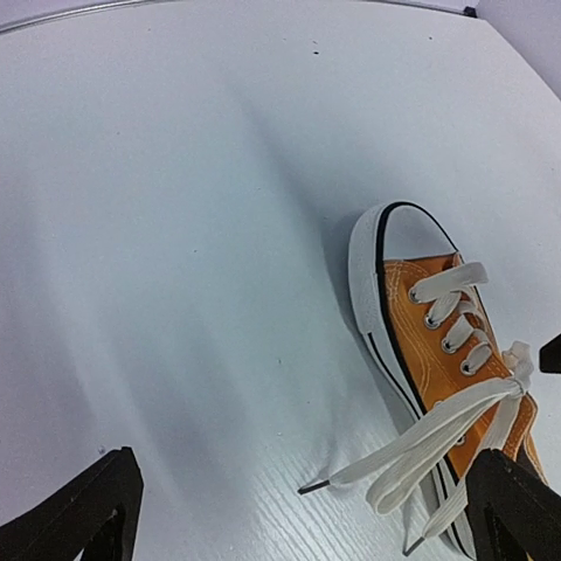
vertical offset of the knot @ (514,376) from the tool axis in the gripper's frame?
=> It's 4.4 cm down.
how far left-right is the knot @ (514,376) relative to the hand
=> It comes to 10.9 cm to the right.
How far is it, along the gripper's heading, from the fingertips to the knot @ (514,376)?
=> 8.4 cm from the fingertips.
